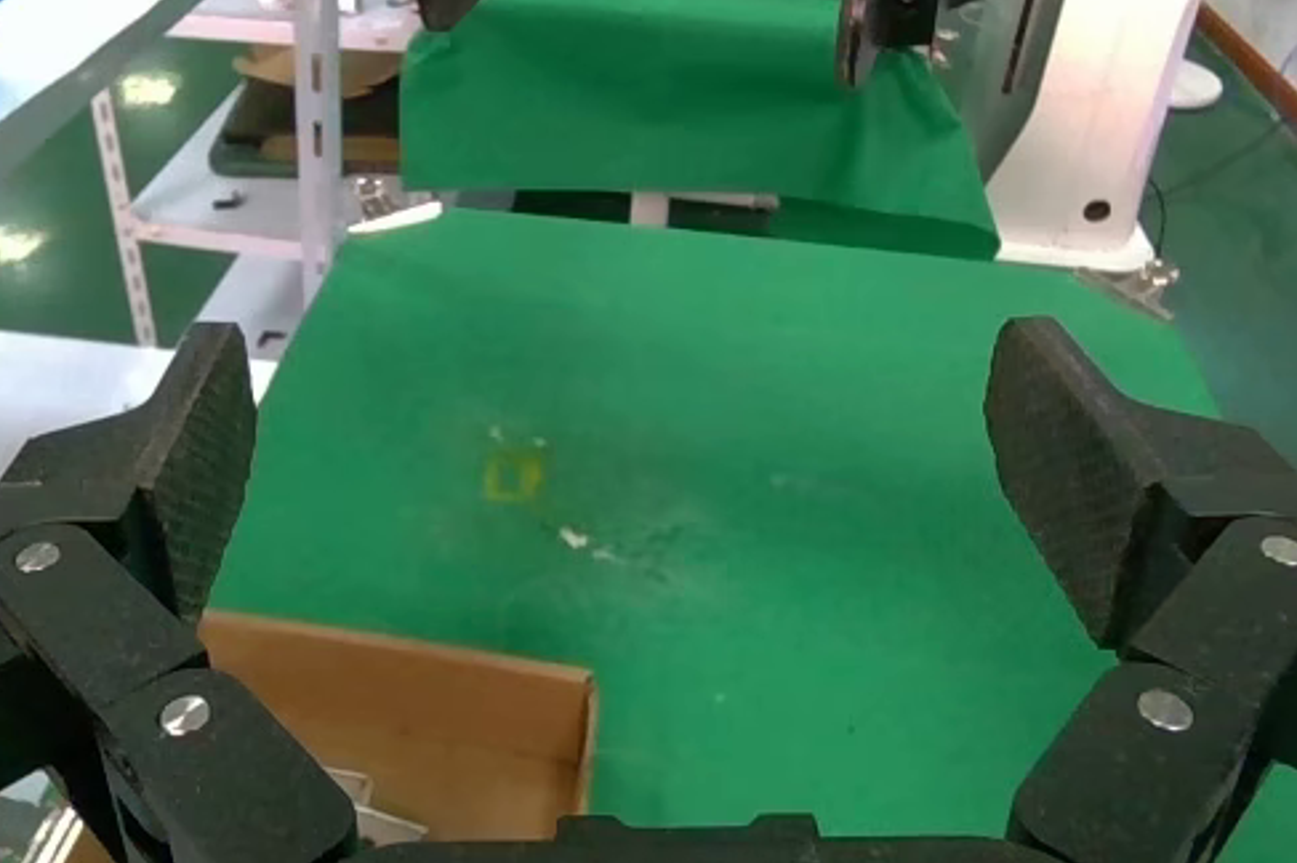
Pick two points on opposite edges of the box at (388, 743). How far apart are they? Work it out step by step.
Real span ≈ 7.5 cm
Opposite edges: (378, 808), (406, 640)
Apparent span = √((406 - 378)² + (808 - 640)²) = 170 px
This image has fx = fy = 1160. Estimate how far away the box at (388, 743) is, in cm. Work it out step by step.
Depth = focal length · real span / apparent span = 1160 · 7.5 / 170 = 51.2 cm
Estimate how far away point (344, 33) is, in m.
1.588
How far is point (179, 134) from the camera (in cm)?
264.4
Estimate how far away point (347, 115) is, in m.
2.028
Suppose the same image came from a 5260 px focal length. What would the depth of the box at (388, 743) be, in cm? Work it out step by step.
Depth = focal length · real span / apparent span = 5260 · 7.5 / 170 = 232.1 cm
